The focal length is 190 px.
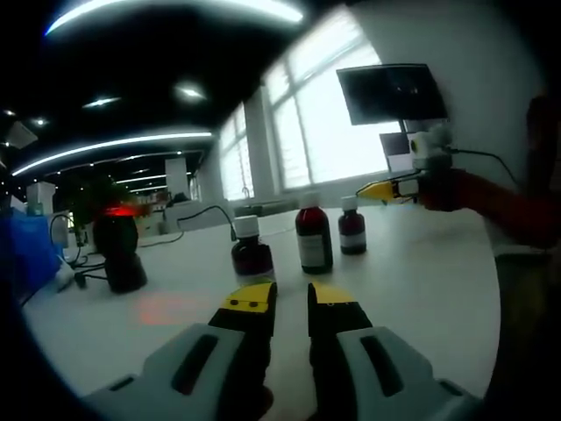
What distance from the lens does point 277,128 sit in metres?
2.441

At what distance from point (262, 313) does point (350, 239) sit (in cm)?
24.2

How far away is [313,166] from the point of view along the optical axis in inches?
81.72

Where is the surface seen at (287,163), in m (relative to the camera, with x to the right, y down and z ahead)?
(-0.031, -0.546, 2.410)

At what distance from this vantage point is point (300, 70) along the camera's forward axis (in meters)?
1.894

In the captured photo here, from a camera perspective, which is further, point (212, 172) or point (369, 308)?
point (212, 172)

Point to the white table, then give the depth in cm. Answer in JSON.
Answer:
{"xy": [420, 281], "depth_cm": 16.9}

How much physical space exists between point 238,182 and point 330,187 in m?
2.242

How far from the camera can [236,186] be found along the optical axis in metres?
3.731

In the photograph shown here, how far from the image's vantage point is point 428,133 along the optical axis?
238 mm

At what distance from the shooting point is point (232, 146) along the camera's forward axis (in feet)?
12.010

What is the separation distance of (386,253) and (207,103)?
12.048 feet

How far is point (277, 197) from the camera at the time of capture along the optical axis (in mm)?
2584

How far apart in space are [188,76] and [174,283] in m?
3.016

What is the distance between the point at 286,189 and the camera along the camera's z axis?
2507mm

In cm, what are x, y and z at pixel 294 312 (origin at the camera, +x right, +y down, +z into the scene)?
(0.5, 11.5, 17.6)

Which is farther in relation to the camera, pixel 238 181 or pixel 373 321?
pixel 238 181

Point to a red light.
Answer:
(118, 245)

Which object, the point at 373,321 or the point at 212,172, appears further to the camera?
the point at 212,172
